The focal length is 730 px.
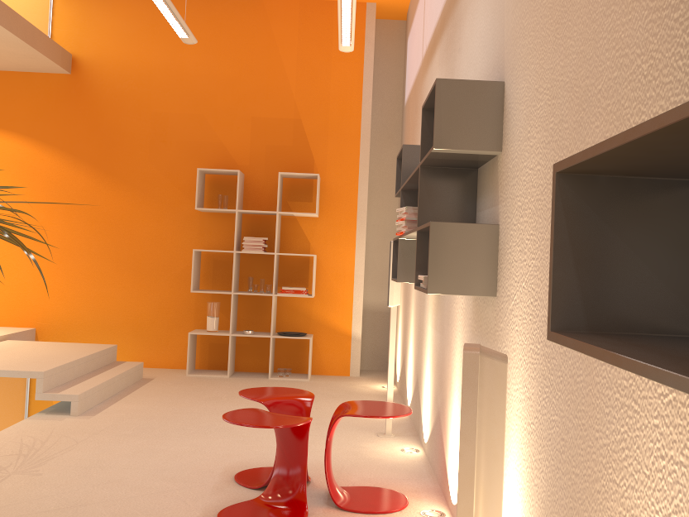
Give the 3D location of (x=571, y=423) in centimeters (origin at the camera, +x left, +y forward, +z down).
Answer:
(-54, 175, 39)

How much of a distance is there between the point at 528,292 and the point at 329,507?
1789 mm

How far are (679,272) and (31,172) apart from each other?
7.46 m

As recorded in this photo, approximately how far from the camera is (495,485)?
131 cm

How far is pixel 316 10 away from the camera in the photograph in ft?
24.6

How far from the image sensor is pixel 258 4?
7.51 m

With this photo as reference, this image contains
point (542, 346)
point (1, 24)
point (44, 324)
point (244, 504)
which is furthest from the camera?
point (44, 324)

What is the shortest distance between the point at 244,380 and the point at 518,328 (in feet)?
16.4

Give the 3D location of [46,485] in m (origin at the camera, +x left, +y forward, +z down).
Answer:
(1.45, 3.65, 1.11)

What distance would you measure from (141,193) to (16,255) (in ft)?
4.59

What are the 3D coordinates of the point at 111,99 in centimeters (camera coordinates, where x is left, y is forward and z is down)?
(238, 750, -162)

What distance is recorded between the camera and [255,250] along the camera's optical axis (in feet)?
23.3

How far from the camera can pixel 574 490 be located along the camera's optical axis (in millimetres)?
1711

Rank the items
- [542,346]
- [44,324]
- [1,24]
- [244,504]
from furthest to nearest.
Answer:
[44,324] > [1,24] > [244,504] > [542,346]

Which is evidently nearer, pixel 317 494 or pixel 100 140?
pixel 317 494

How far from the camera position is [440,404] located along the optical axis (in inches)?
157

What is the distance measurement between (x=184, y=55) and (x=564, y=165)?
23.1 ft

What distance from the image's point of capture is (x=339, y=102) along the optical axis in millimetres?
7503

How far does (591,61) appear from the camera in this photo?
1696 mm

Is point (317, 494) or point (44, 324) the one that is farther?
point (44, 324)

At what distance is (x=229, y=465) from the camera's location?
163 inches

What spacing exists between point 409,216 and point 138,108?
4.62m
